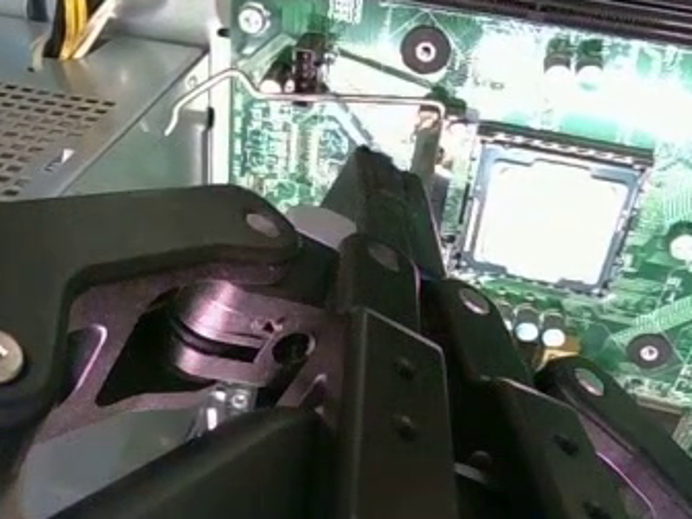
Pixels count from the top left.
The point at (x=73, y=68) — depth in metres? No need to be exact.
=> 0.20
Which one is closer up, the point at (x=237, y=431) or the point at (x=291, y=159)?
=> point at (x=237, y=431)
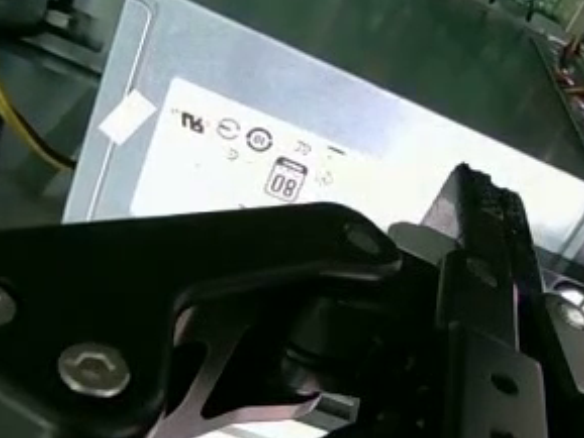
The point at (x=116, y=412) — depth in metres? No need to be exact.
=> 0.07
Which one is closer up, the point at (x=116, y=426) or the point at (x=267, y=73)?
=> point at (x=116, y=426)
